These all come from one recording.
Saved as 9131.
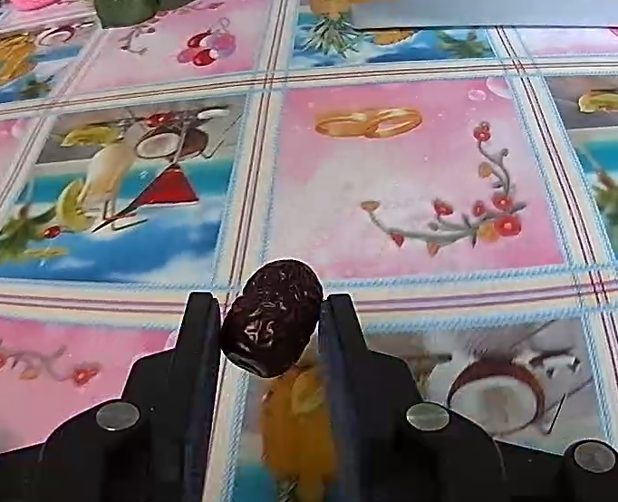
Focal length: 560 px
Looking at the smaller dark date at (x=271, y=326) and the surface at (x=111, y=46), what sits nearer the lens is the smaller dark date at (x=271, y=326).
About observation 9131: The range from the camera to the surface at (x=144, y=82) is 32.7 cm.
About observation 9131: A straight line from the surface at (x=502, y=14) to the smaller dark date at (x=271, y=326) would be 27.9 cm long.
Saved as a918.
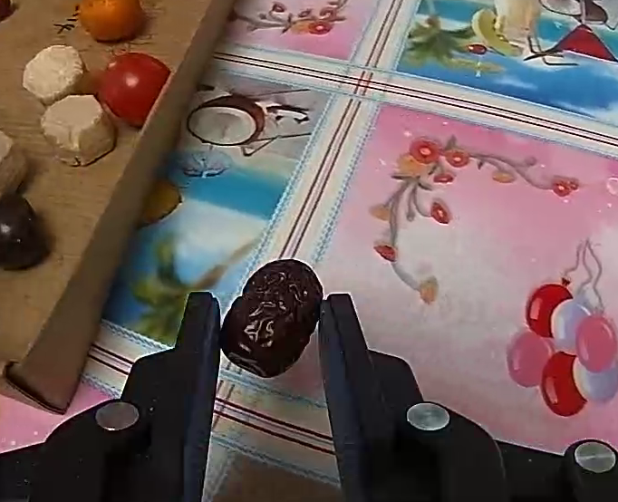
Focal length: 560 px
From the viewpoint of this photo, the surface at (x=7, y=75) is 24.3 cm away.
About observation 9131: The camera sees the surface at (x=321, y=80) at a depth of 30.1 cm.
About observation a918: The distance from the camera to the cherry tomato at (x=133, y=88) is 20.2 cm.
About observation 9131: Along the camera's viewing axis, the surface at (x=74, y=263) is 24.0 cm out.
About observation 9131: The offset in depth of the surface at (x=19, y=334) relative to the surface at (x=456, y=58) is -8.6 cm.
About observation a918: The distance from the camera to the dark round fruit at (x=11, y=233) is 17.1 cm.
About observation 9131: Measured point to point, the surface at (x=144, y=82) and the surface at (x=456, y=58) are 19.2 cm apart.
